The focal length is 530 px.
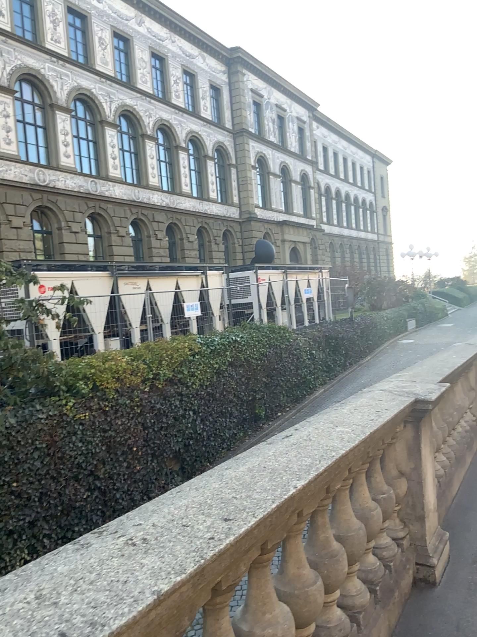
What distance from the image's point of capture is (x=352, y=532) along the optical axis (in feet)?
7.43

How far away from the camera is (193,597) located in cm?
116

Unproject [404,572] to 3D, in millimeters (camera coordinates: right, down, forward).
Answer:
(842, 1308, 2656)

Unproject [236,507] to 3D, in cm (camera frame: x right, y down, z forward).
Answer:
(0, 49, 134)

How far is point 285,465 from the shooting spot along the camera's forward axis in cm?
165

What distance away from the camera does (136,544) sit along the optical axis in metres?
1.11

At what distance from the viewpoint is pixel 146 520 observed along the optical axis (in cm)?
123

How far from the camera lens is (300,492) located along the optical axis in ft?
5.06

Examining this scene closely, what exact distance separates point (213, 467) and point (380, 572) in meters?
1.36

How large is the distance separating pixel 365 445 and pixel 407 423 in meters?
0.53

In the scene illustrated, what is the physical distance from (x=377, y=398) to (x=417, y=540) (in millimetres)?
926

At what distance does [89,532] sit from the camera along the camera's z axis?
1.15 metres

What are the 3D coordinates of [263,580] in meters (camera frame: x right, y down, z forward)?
(0.08, 0.82, 1.61)

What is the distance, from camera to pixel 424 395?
2898 millimetres

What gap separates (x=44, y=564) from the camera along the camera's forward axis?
1.02 metres
